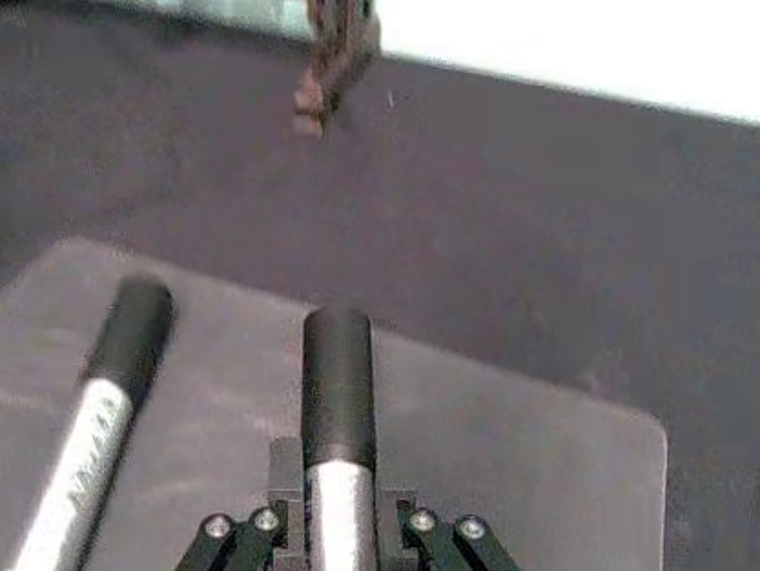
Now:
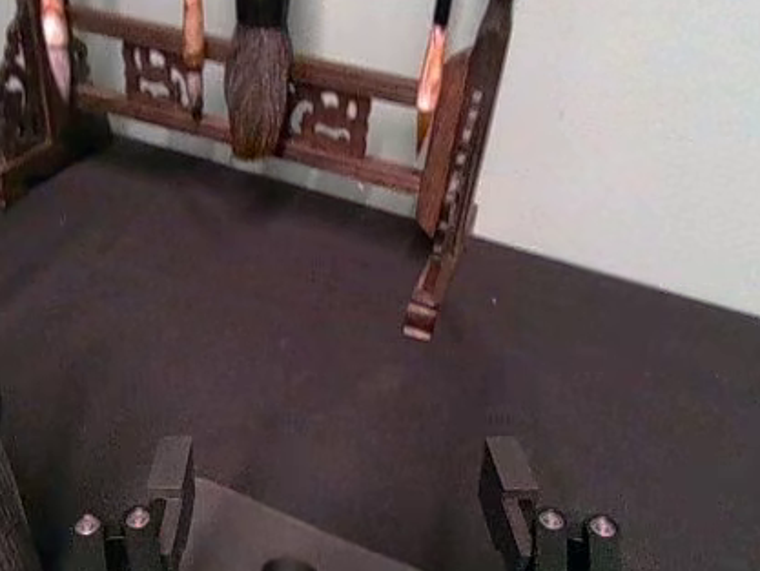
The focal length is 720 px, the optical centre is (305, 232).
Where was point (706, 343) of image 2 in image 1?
[590, 124]
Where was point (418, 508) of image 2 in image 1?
[284, 254]
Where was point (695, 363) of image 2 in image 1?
[576, 140]
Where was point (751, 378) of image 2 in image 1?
[628, 149]
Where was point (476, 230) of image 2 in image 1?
[384, 48]
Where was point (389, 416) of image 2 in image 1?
[270, 189]
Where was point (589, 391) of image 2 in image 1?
[467, 164]
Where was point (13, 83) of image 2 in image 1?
out of view
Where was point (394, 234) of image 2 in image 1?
[303, 56]
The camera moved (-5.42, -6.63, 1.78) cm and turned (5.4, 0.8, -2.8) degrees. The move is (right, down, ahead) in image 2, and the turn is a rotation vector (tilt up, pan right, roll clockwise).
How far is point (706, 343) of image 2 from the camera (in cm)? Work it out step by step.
Same point in image 1: (590, 124)
Lens distortion: small
Without the rotation = (590, 124) rotated by (-5.4, -0.8, 2.8) degrees = (579, 207)
Disparity in y = 207 - 343 = -136 px
Pixels from centre = 207 - 232 = -25 px
Depth = (focal length · move down - pixels from centre · move ahead) / disparity = (720 · (-6.63) - (-25) · 1.78) / (-136) = (-4773.6 - (-44.5)) / (-136) = -4729.1 / (-136) = 34.8 cm
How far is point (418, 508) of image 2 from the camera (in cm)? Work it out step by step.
Same point in image 1: (284, 254)
Lens distortion: small
Without the rotation = (284, 254) rotated by (-5.4, -0.8, 2.8) degrees = (271, 321)
Disparity in y = 321 - 508 = -187 px
Pixels from centre = 321 - 232 = 89 px
Depth = (focal length · move down - pixels from centre · move ahead) / disparity = (720 · (-6.63) - 89 · 1.78) / (-187) = (-4773.6 - 158.42) / (-187) = -4932.02 / (-187) = 26.4 cm
